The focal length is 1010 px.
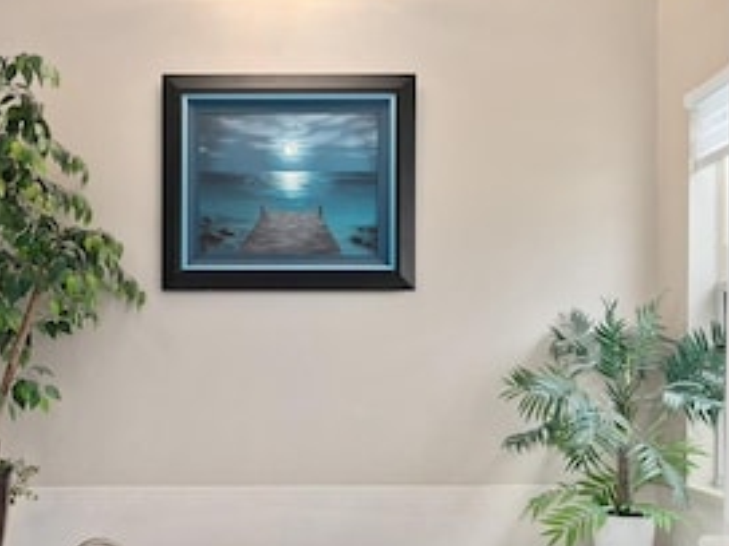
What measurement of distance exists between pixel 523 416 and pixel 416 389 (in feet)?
1.40

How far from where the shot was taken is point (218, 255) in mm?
3962

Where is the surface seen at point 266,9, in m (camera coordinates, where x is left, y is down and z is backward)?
(0.39, -1.03, -4.05)

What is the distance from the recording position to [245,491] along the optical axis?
12.7 feet

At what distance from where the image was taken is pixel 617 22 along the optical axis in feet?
13.7

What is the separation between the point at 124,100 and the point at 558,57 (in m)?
1.73

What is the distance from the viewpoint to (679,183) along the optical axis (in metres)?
3.96

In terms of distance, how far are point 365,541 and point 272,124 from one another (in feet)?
5.53

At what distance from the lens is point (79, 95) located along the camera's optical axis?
13.0 ft

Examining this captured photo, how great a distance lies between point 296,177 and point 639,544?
189 centimetres

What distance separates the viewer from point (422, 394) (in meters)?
3.97

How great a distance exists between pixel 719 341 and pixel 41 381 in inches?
99.0

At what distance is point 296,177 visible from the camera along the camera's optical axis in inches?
158

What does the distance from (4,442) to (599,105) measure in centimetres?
271

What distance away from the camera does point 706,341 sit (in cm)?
361

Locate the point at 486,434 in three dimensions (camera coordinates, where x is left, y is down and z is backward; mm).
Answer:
(-478, 645, -3968)

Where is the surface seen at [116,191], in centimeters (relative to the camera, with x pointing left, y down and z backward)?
(98, -32, -395)

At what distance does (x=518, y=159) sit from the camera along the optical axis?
13.5 feet
